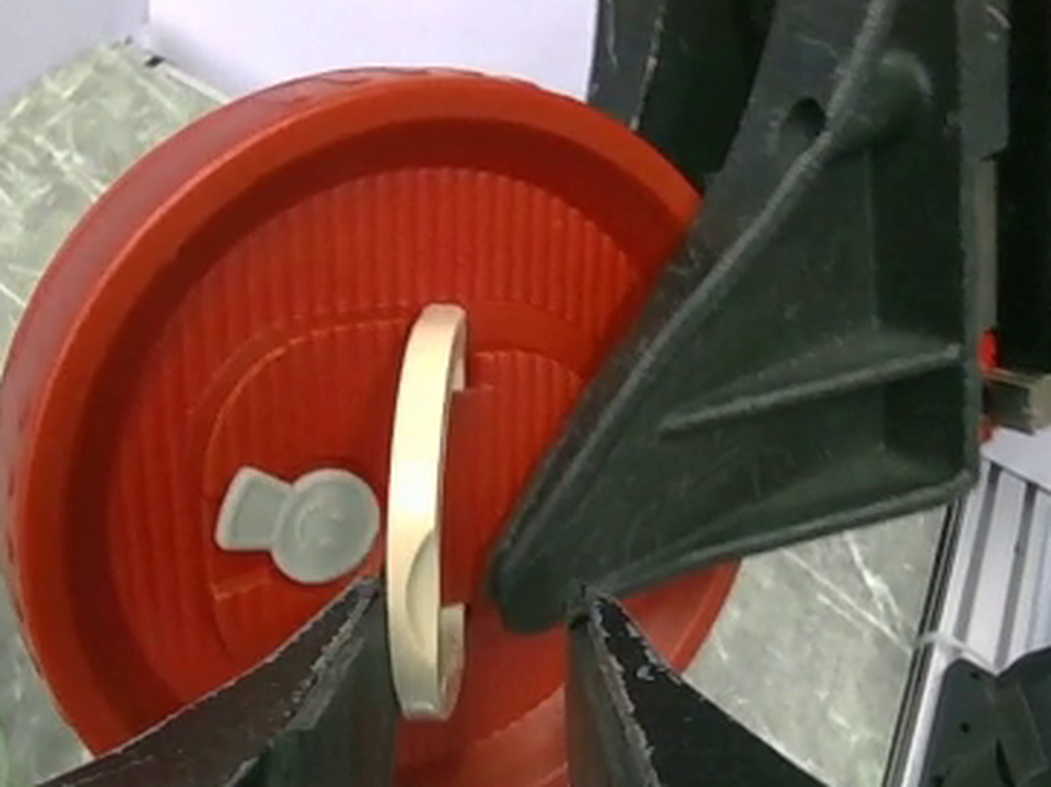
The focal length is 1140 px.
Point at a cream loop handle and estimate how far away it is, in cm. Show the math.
Location: (424, 626)
Endpoints: (425, 308), (425, 716)
Apparent size = 716 - 308 = 408 px
True size ≈ 5.3 cm
Depth = focal length · true size / apparent size = 1140 · 5.3 / 408 = 14.8 cm
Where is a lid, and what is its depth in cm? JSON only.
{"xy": [192, 429], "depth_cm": 14.7}
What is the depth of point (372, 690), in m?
0.120
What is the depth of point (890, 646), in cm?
69.7
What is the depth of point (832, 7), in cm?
15.2
